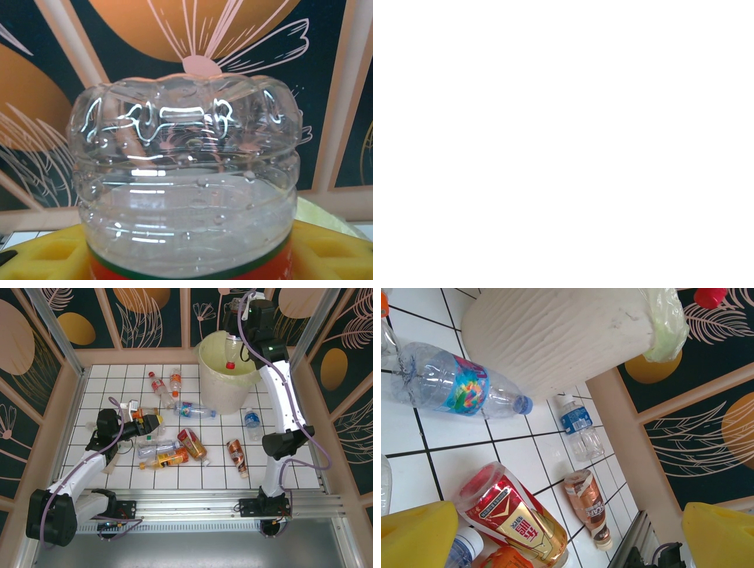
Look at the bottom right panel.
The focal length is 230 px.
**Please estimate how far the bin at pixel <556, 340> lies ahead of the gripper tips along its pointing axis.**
Approximately 266 mm

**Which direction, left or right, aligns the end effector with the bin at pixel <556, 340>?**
Left

